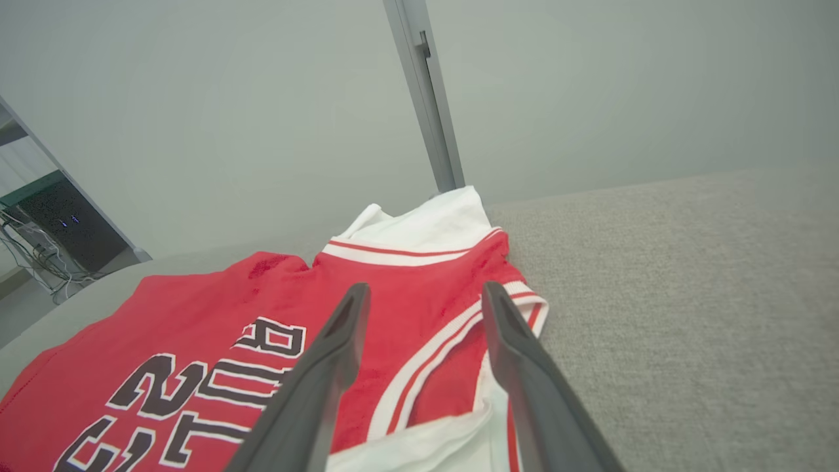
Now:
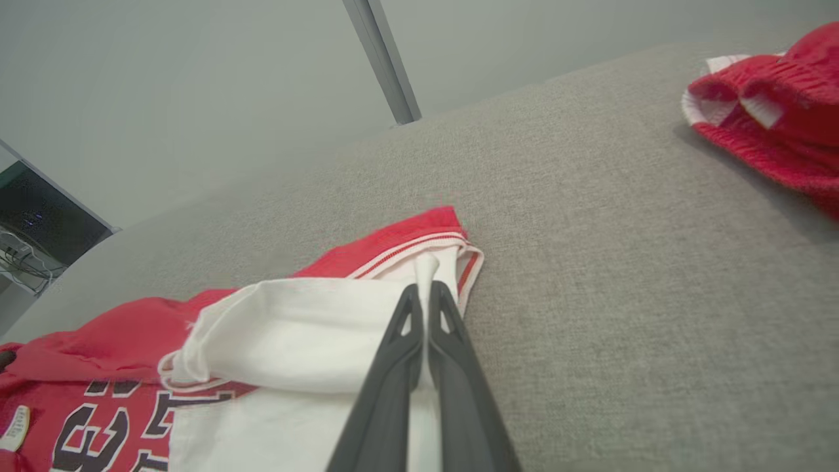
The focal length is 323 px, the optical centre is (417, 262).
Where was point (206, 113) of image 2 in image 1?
[248, 154]
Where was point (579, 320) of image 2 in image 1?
out of view
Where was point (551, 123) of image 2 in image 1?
[662, 265]
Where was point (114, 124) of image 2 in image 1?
[158, 152]
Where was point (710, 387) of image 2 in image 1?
out of view
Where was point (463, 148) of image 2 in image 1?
[538, 275]
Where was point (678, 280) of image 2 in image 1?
out of view
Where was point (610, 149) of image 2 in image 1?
[766, 337]
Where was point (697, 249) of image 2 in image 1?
out of view
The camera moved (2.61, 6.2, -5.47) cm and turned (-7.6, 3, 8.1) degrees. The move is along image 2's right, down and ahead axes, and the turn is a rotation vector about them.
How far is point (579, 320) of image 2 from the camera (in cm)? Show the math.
Same point in image 1: out of view, so can't triangulate
Depth ≈ 13.4 cm
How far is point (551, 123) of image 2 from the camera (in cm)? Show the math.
Same point in image 1: (662, 265)
Lens distortion: small
Without the rotation = (662, 265) rotated by (7.6, -3, -8.1) degrees = (635, 190)
Parallax in x = 635 − 551 = 84 px
Pixels from centre = 635 − 417 = 218 px
Depth = (focal length × move right − pixels from centre × move ahead) ÷ parallax = (323 × 2.61 − 218 × (-5.47)) ÷ 84 = (843.03 − (-1192.46)) ÷ 84 = 2035.49 ÷ 84 = 24.2 cm
